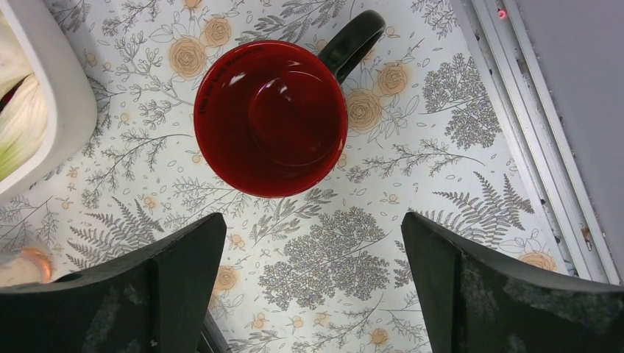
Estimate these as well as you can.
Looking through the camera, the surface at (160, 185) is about 35.0 cm away.
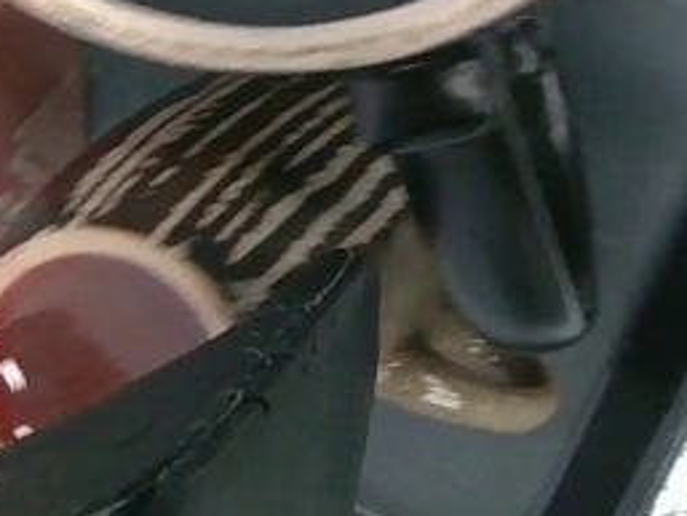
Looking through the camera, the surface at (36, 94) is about 23.0 cm away.
